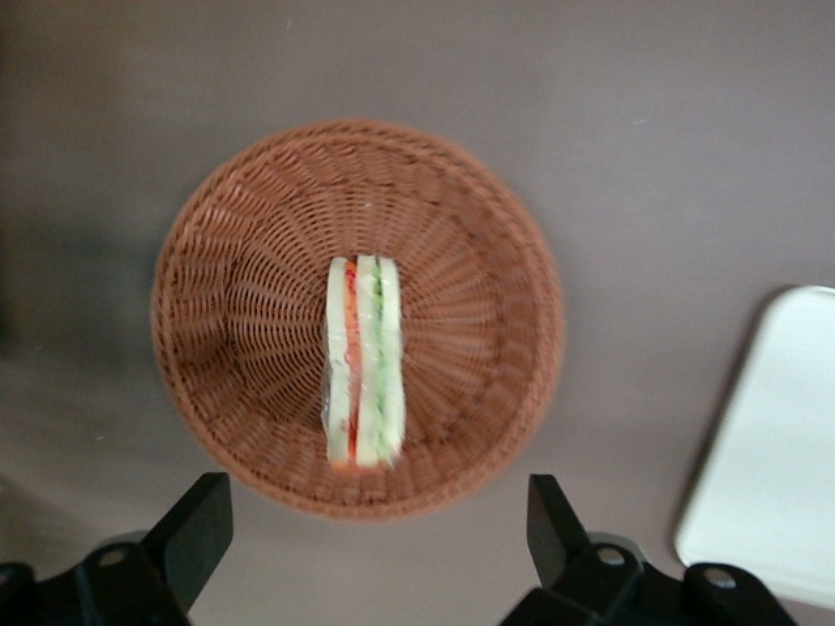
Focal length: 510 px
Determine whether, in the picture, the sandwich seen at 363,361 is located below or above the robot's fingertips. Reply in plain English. In the picture, the sandwich seen at 363,361 is above the robot's fingertips.
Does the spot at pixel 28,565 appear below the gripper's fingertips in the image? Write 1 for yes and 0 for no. 1.
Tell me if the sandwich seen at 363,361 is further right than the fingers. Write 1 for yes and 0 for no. 0
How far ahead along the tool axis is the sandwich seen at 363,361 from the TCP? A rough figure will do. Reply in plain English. Along the gripper's pointing direction, the sandwich seen at 363,361 lies ahead of the fingertips by 0.17 meters.
